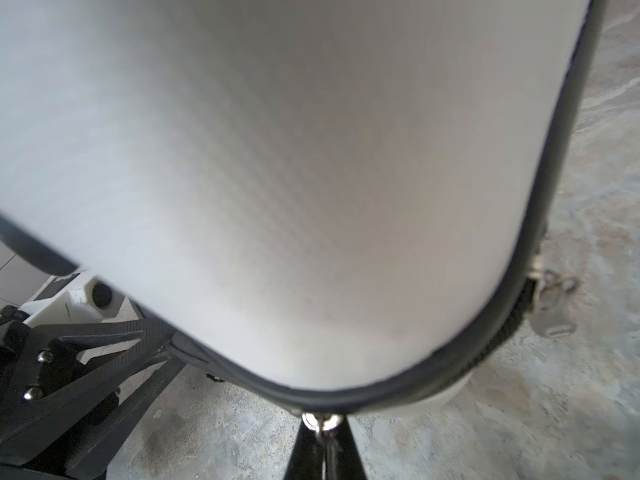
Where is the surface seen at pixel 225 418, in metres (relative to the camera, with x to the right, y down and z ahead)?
(-0.072, 0.126, 0.194)

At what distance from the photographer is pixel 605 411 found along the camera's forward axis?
123mm

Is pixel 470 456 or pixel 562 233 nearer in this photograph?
pixel 470 456

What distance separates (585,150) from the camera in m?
0.20

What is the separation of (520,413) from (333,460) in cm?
12.6

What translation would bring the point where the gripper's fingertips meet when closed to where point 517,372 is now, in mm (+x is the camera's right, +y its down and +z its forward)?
(109, 11, 52)

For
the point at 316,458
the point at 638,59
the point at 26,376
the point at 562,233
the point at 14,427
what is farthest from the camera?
the point at 638,59

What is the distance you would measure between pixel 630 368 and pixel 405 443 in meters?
0.12

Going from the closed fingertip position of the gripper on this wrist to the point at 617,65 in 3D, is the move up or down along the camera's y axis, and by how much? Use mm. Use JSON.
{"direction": "up", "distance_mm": 192}

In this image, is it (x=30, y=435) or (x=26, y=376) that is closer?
(x=30, y=435)

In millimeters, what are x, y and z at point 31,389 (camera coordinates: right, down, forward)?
(-157, 75, 139)

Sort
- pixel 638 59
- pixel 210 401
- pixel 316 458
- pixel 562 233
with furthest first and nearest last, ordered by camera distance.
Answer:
pixel 638 59 → pixel 210 401 → pixel 562 233 → pixel 316 458

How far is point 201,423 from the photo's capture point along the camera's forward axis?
0.20 metres

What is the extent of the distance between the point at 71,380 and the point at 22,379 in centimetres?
2.2

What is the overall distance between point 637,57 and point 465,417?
0.31m

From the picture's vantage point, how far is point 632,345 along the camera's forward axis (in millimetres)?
133

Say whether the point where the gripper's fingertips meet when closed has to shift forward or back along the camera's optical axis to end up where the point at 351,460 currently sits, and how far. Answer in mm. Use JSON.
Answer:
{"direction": "back", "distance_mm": 28}

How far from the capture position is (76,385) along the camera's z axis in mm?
137

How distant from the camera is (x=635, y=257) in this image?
15.4 centimetres

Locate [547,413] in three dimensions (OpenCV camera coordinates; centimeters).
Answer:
(11.3, 8.1, 12.9)

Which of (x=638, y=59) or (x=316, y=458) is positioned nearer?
(x=316, y=458)

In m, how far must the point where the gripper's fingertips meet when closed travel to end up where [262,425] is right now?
0.12

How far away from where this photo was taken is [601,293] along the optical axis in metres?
0.15

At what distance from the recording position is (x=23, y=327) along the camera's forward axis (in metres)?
0.17

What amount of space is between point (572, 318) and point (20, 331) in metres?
0.33

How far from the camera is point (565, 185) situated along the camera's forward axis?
0.638ft

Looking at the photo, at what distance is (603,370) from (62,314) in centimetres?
35.9
